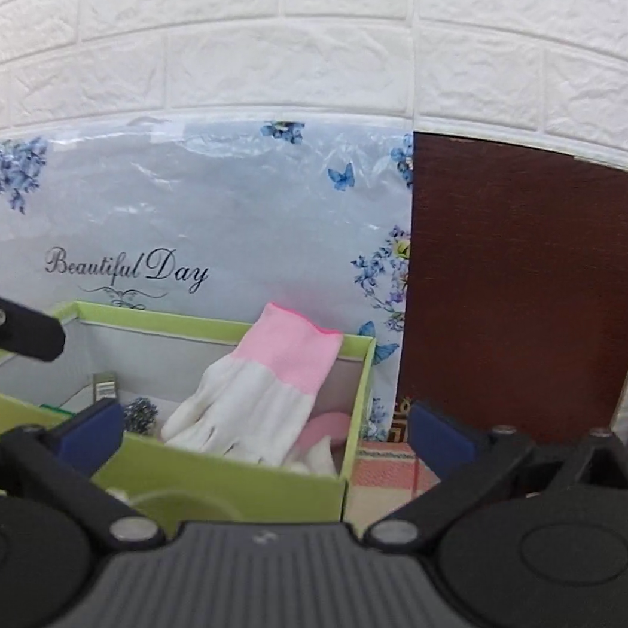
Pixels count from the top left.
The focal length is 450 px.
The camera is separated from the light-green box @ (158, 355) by 38.5 cm.
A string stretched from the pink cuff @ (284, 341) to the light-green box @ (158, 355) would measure 13.1 cm.
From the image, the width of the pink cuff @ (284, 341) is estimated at 6.6 cm.
